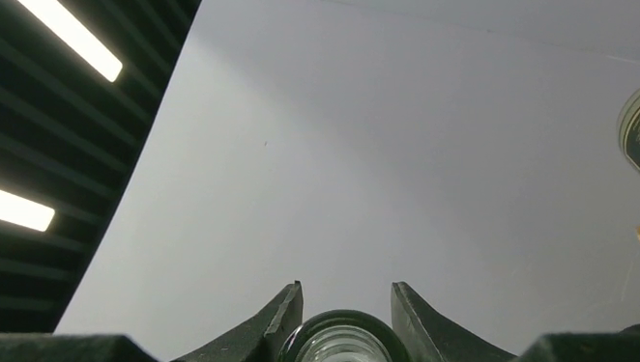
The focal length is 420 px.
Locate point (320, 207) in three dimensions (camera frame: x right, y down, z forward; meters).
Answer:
(0.002, 0.042, 0.667)

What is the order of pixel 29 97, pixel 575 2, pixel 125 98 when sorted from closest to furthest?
1. pixel 575 2
2. pixel 29 97
3. pixel 125 98

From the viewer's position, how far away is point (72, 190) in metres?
2.04

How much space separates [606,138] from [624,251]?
0.17 m

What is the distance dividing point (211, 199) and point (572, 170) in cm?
57.1

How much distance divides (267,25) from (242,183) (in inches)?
11.88

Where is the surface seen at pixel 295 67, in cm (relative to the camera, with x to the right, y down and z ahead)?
(-4.2, -20.0, 74.7)

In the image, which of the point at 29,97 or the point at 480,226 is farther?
the point at 29,97

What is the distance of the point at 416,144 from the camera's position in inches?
26.10

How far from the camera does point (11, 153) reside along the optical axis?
5.838 feet

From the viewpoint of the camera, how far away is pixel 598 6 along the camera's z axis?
557 mm

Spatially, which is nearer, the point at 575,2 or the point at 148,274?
the point at 575,2

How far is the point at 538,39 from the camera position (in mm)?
658

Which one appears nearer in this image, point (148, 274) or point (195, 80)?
point (148, 274)

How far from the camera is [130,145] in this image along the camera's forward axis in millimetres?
2248

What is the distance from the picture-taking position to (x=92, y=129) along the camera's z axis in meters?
2.05

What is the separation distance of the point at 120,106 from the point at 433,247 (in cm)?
196.6

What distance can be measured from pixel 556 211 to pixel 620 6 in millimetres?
295

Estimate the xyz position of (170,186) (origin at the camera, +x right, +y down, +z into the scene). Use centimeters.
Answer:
(-25.2, 1.0, 73.2)

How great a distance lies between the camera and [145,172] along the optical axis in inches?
29.54

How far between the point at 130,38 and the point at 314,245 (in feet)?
6.17

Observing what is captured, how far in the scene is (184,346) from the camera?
0.65m

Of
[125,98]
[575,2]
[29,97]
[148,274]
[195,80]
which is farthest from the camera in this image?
[125,98]
